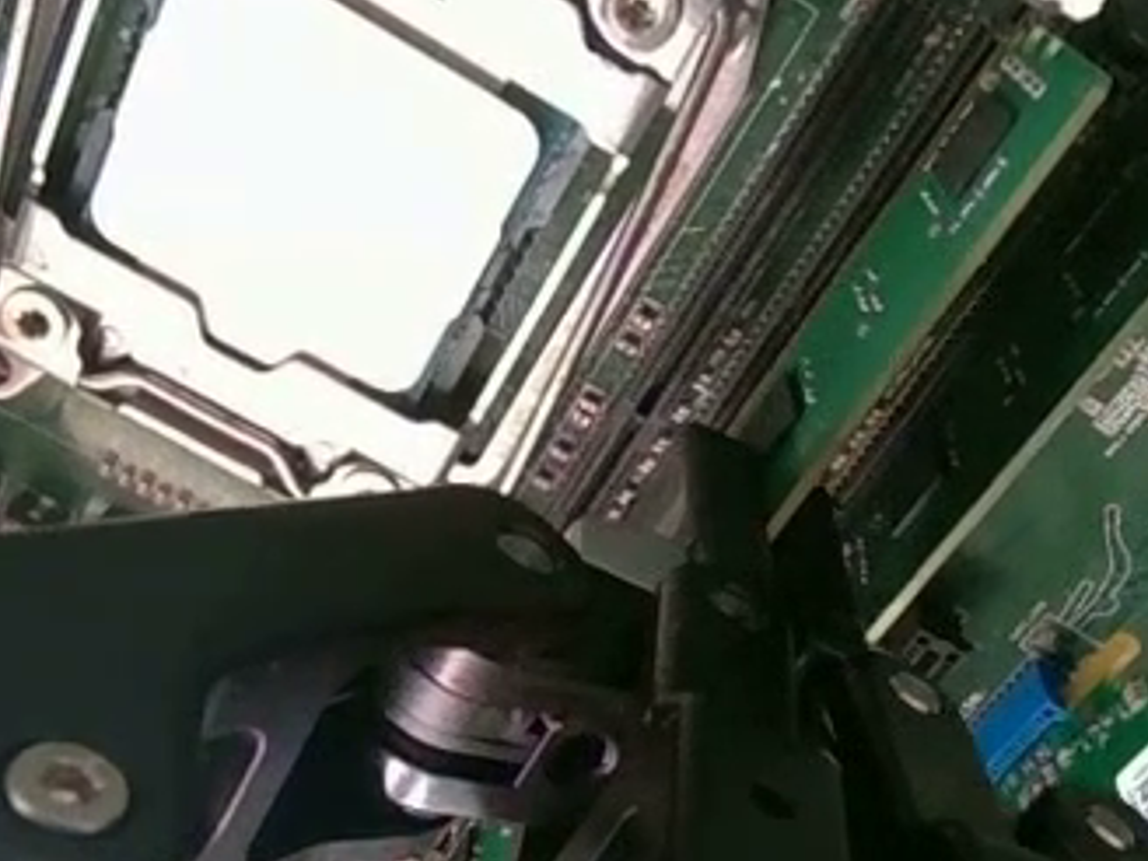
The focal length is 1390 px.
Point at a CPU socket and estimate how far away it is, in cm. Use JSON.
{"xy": [369, 103], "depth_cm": 15.2}
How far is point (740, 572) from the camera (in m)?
0.13
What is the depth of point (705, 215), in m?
0.16
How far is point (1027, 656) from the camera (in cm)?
19.0
